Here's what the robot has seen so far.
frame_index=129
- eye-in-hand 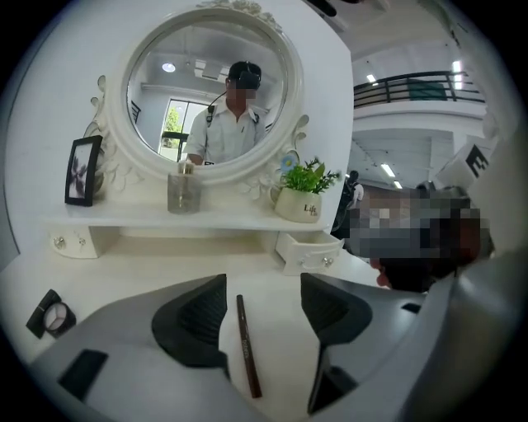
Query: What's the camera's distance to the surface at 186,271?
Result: 7.7 inches
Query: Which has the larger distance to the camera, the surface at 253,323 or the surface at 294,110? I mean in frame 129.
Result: the surface at 294,110
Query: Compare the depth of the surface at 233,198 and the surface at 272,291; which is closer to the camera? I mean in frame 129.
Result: the surface at 272,291
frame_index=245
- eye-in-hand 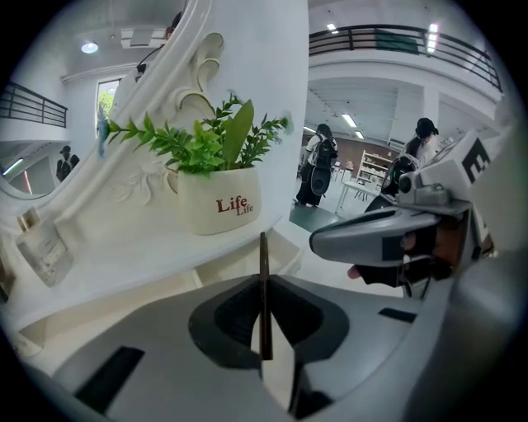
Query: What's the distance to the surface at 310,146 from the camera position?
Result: 71.9 inches
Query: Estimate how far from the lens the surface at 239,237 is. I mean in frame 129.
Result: 14.2 inches
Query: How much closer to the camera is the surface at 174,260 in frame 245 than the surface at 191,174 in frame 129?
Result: 4.0 inches
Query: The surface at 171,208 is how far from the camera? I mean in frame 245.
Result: 7.6 inches
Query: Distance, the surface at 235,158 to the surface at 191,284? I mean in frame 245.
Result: 8.2 inches
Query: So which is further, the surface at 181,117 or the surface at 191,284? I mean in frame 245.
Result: the surface at 191,284
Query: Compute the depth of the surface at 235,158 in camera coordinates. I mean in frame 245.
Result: 6.0 inches
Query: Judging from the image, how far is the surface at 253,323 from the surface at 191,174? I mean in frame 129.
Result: 10.7 inches
